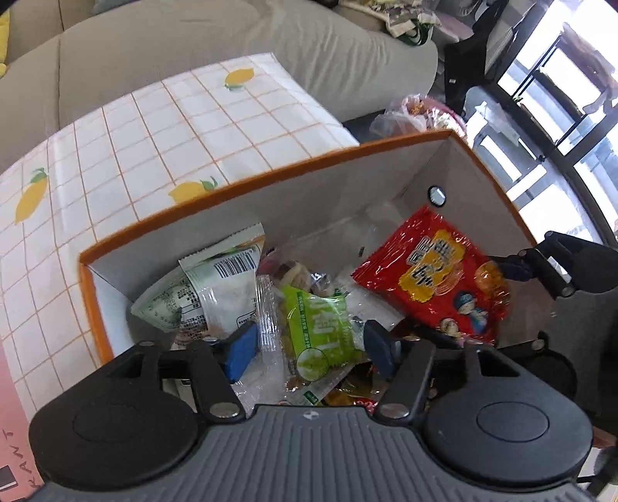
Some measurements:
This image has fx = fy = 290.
Report the depth value at point (477, 222).
(1) 23.4cm (2) 12.4cm
Answer:
(1) 23.4cm
Distance of point (275, 17) from the lens?
(1) 11.4cm (2) 44.4cm (3) 22.5cm (4) 87.7cm
Answer:
(2) 44.4cm
Which of point (208, 36) or point (518, 298) is the shorter distance from the camera?
(1) point (208, 36) (2) point (518, 298)
Answer:
(2) point (518, 298)
Is point (162, 289) nearer to the point the photo was taken from than point (98, 141)?
(1) No (2) Yes
Answer:
(2) Yes
In this picture, how far from the camera is point (382, 150)?
(1) 18.9cm (2) 36.9cm
Answer:
(1) 18.9cm
